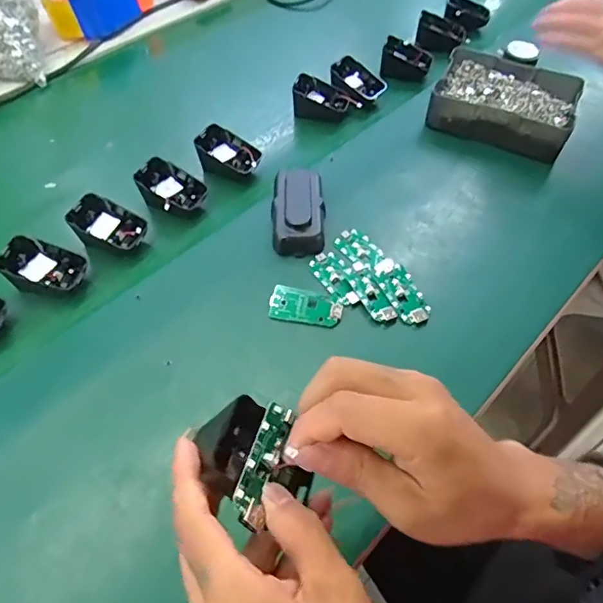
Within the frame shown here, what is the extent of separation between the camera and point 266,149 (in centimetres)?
60.0

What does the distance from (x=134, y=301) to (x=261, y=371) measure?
0.140 meters

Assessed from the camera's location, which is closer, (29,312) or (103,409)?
(103,409)

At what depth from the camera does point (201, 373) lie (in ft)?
1.403

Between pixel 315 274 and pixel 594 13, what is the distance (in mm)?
390

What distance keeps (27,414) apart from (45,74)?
516 mm

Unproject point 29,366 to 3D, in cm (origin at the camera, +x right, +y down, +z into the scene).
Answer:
(-22.9, 5.5, 43.2)

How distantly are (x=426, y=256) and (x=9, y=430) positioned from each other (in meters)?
0.395

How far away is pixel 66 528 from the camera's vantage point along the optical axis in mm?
350

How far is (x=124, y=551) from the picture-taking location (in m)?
0.338

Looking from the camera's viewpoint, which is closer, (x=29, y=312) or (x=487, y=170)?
(x=29, y=312)

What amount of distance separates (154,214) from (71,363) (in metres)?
0.189

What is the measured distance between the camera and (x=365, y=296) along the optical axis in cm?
46.4

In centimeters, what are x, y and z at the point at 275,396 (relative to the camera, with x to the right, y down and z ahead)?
(-2.1, 7.7, 41.4)

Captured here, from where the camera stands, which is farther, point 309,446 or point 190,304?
point 190,304

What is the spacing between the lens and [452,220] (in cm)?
53.8

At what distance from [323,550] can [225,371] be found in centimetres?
21.7

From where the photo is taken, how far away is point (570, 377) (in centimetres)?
127.9

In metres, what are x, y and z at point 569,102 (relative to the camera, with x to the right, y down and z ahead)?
(0.329, -0.244, 0.631)

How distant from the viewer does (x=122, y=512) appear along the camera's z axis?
355mm

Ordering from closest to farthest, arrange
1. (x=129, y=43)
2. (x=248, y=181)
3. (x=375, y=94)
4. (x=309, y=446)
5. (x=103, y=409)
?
(x=309, y=446)
(x=103, y=409)
(x=248, y=181)
(x=375, y=94)
(x=129, y=43)

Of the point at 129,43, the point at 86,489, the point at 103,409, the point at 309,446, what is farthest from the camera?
the point at 129,43

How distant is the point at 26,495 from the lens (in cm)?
36.6
